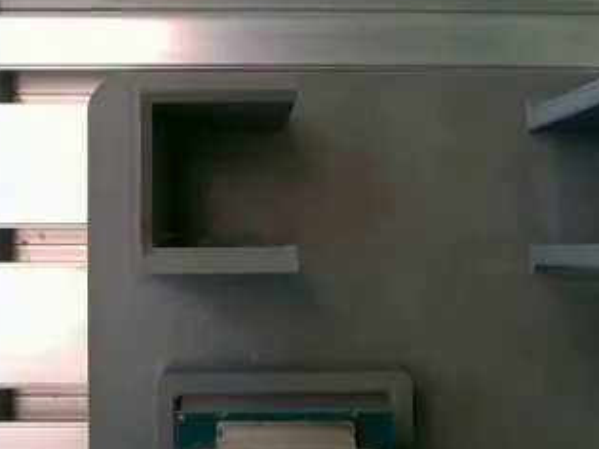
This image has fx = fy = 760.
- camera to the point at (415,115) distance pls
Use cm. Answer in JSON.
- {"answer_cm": 18.8}
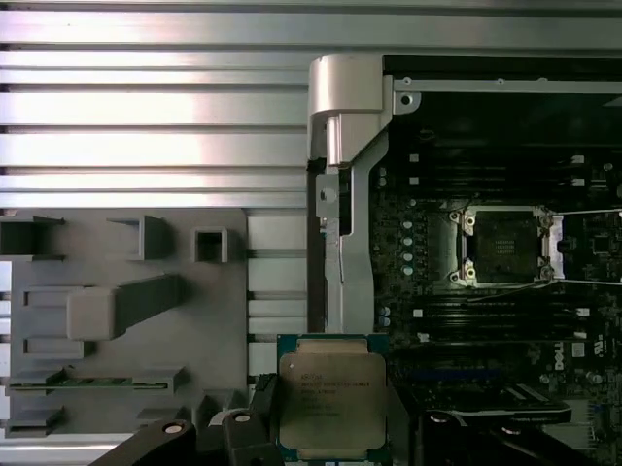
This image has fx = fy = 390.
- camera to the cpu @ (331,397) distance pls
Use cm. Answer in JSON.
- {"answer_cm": 15.2}
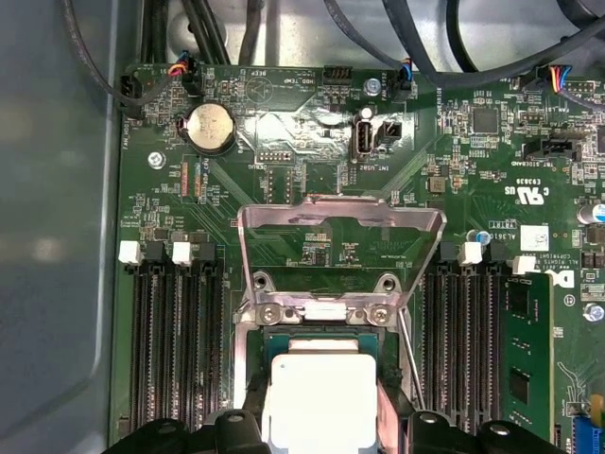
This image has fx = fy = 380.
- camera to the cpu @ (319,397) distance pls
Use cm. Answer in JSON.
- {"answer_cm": 14.9}
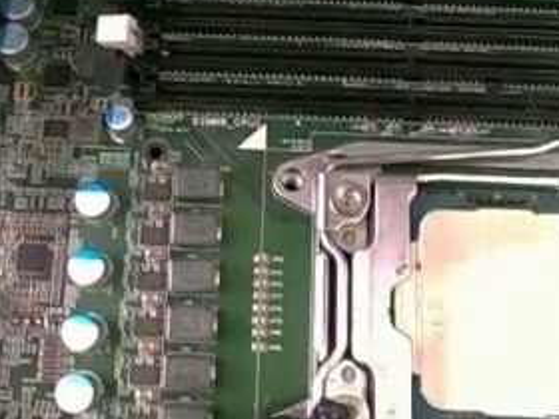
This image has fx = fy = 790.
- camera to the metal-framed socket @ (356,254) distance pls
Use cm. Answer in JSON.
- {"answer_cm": 17.8}
